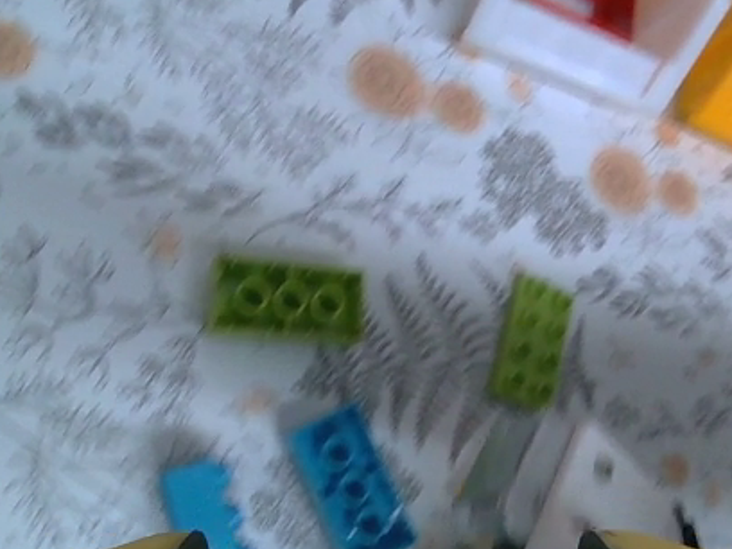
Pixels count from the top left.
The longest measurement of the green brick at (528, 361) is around 2.5 inches.
